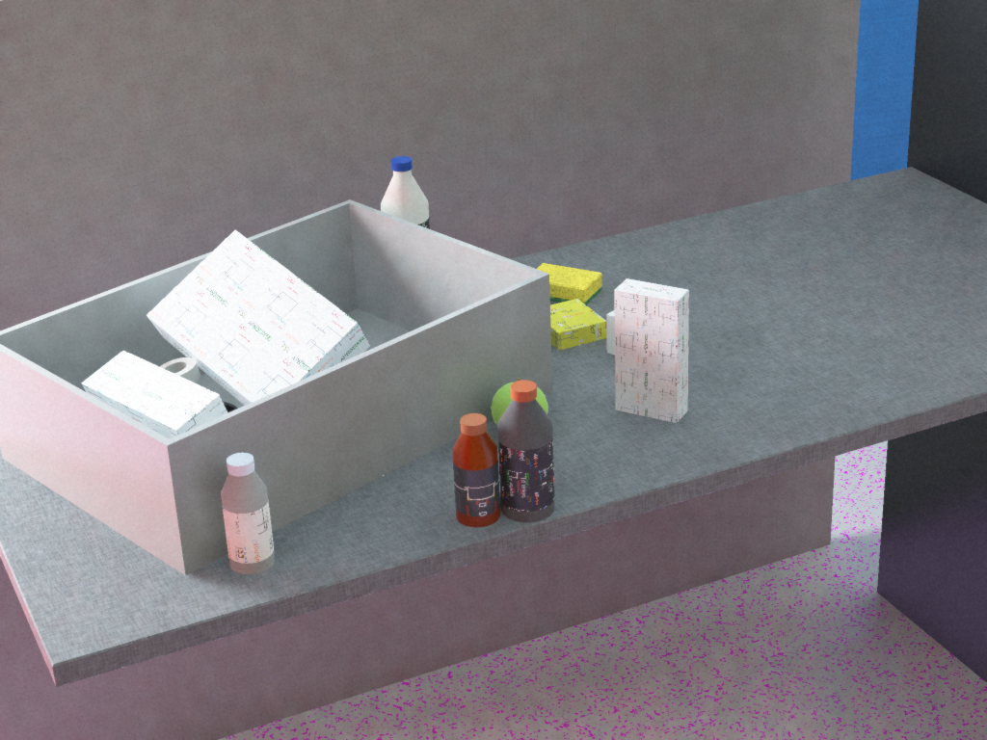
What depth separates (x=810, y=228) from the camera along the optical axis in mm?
2839

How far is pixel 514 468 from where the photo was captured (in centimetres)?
206.4

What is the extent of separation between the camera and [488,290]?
2.397 meters

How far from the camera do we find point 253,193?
276.1 cm

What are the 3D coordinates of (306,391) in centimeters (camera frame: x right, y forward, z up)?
(-21.6, 206.8, -2.5)

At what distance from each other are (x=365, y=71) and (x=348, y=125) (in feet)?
0.291

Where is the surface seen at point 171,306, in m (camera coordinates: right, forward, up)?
(-0.414, 2.289, 0.081)

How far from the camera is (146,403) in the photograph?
6.930 feet

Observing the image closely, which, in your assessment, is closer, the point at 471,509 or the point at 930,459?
the point at 471,509

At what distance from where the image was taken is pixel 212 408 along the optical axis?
2.081m

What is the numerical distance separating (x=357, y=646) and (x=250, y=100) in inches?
41.17

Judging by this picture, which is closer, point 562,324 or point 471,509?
point 471,509

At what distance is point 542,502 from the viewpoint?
2086 mm

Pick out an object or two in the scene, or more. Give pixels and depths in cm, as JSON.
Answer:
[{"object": "bottle", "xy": [247, 517], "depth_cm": 198.5}]

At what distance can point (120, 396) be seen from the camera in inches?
84.22

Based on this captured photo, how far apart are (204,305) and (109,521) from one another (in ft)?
1.047

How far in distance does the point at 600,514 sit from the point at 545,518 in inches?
2.83
